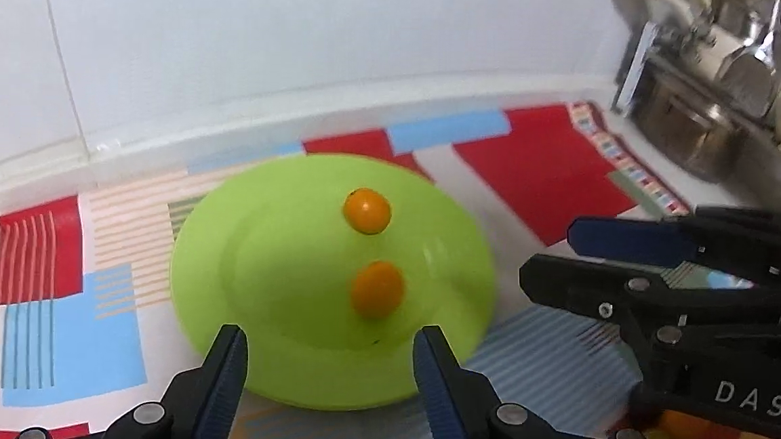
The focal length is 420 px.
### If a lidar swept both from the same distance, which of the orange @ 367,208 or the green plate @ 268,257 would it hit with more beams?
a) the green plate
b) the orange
a)

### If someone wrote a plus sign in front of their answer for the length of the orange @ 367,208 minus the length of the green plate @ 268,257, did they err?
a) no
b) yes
b)

